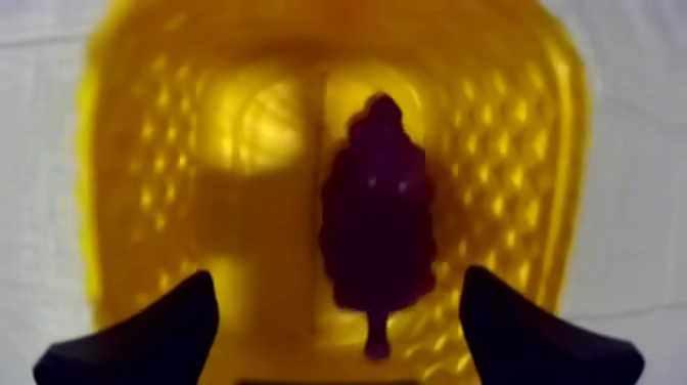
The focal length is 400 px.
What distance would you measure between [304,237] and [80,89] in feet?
0.549

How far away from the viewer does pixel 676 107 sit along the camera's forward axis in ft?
0.839

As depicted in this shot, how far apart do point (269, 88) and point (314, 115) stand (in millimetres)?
29

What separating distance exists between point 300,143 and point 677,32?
342mm

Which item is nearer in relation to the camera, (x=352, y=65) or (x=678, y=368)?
(x=352, y=65)

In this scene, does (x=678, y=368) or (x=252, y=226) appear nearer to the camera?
(x=252, y=226)

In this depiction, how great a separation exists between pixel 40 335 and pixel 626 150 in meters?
0.462

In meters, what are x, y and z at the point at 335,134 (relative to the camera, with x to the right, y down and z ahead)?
(-0.010, -0.032, 0.214)

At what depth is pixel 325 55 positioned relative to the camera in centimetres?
19.9

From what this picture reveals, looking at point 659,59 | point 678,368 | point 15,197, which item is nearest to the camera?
point 15,197

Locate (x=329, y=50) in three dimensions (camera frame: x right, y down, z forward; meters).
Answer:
(-0.013, -0.074, 0.196)

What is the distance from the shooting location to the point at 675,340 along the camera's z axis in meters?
0.291

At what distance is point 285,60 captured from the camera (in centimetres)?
19.9

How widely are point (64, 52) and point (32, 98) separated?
3.8 cm

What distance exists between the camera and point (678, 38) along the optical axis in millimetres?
249

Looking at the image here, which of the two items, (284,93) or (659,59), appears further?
(659,59)

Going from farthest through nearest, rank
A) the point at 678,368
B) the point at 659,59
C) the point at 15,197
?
the point at 678,368 > the point at 659,59 > the point at 15,197

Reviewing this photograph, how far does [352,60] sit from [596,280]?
0.794 feet

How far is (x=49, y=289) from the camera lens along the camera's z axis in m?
0.208

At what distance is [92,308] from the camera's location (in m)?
0.215

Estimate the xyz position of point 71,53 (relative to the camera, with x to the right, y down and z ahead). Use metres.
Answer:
(-0.177, -0.087, 0.190)

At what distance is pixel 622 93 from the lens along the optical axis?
0.246 m

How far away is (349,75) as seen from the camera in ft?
0.680
